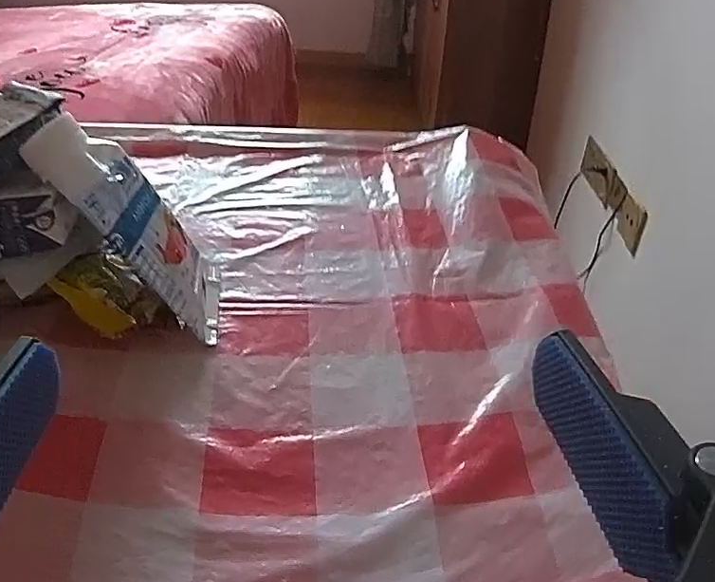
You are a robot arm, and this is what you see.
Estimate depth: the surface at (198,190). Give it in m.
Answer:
0.497
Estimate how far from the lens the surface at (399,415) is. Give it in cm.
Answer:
32.9
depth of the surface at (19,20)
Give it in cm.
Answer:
149.4
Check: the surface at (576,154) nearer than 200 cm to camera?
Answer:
Yes.
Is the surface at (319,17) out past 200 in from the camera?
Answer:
No.
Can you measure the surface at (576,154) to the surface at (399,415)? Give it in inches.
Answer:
47.5
